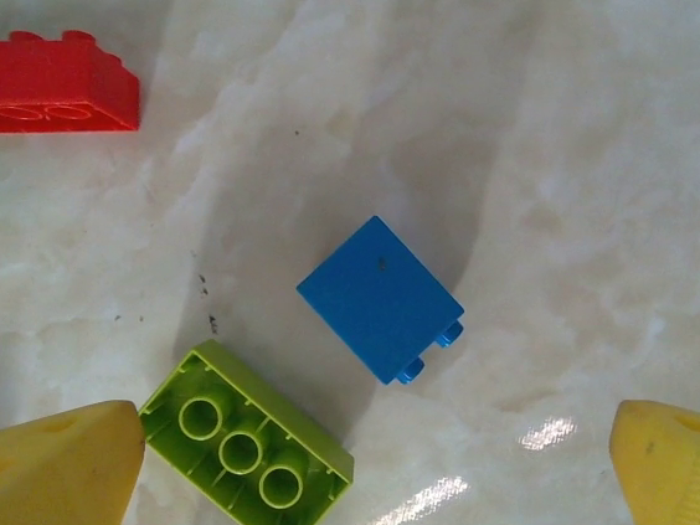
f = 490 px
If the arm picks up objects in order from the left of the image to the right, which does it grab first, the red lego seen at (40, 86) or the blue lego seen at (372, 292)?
the red lego
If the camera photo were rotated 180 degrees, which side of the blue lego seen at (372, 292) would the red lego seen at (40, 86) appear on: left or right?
right
